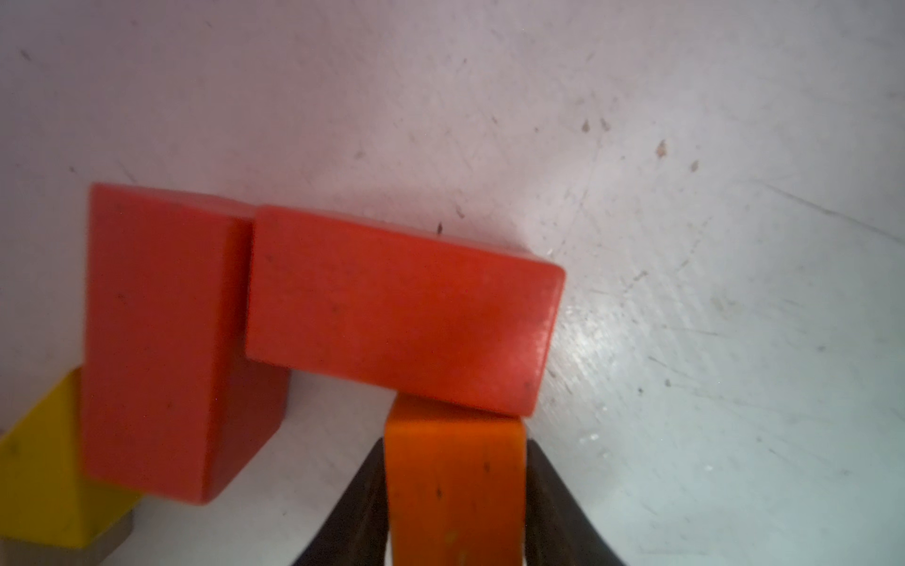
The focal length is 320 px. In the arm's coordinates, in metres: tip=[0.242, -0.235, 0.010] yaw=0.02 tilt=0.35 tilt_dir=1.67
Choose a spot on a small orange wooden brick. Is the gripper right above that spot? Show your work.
Small orange wooden brick: at (456, 489)
Spot straight below the gripper: (453, 457)
Gap right in the image ≈ 0.001 m
Gap up in the image ≈ 0.013 m (measured in the arm's xy plane; from this camera angle, the point appears below the landing spot)
Image right, in the arm's axes = (cos(yaw), sin(yaw)) = (cos(0.02), sin(0.02)) = (1.000, 0.020)
Image up, in the arm's axes = (-sin(yaw), cos(yaw)) = (-0.020, 1.000)
Move = gap right * image right + gap up * image up = 0.001 * (1.000, 0.020) + 0.013 * (-0.020, 1.000) = (0.001, 0.013) m
Target = tip + move = (0.242, -0.235) + (0.001, 0.013) = (0.243, -0.222) m
Length of the move = sqrt(0.001^2 + 0.013^2) = 0.013 m
Lined up (within 0.02 m)? 0.013 < 0.02, so yes
